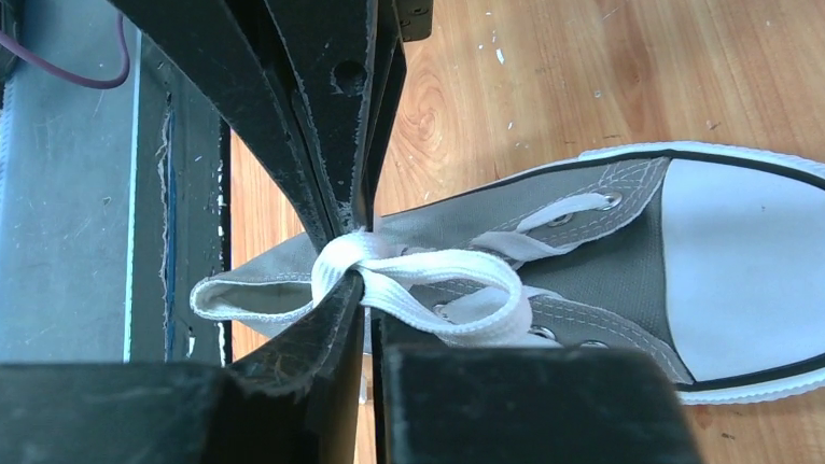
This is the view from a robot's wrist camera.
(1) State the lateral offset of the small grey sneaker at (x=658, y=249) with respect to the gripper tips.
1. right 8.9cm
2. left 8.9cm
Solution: 1.
